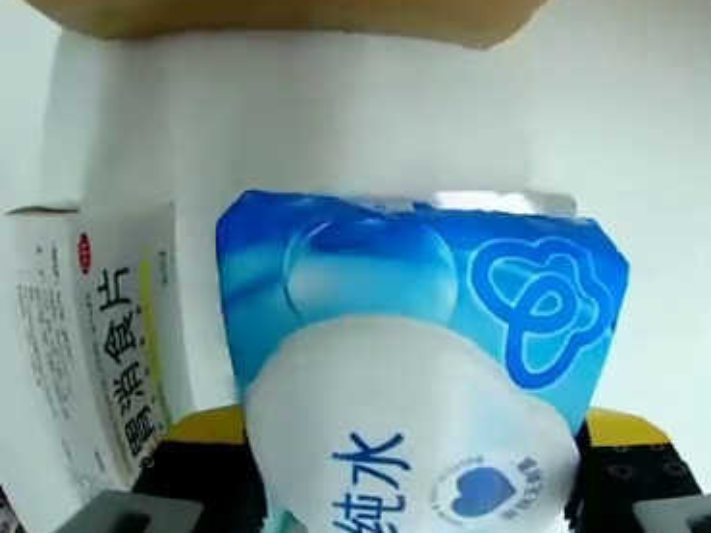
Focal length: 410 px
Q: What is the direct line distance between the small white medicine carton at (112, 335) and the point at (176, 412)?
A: 5.5cm
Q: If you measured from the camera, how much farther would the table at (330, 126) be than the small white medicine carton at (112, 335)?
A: 3.4cm
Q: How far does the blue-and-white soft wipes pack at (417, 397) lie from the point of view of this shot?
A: 6.4cm
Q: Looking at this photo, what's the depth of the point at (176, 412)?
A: 14.0cm
